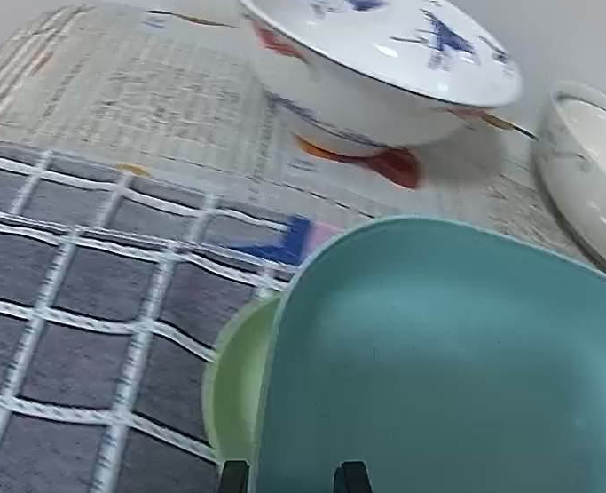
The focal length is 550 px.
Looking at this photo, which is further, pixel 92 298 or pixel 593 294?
pixel 92 298

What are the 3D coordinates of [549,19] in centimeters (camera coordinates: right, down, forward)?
(19.6, -19.0, 38.4)

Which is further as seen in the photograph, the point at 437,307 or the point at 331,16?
the point at 331,16

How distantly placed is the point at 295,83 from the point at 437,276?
151 millimetres

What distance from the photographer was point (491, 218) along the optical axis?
0.338 m

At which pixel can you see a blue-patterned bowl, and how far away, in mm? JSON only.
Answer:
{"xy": [365, 79], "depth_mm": 241}

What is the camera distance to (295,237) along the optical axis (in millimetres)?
254

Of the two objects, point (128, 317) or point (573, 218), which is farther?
point (573, 218)

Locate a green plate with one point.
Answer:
(236, 381)

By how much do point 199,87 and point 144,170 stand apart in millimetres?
91

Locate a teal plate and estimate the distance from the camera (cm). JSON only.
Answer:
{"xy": [480, 390], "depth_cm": 15.2}

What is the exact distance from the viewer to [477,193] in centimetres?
35.2

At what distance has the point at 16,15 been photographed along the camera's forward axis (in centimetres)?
38.4

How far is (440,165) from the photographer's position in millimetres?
360

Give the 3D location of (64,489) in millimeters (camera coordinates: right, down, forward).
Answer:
(-73, 71, 141)

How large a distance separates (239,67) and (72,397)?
26.3 cm

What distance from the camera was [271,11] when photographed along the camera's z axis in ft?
1.108

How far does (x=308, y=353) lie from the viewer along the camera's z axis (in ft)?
0.446

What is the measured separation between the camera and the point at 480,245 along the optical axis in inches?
6.15
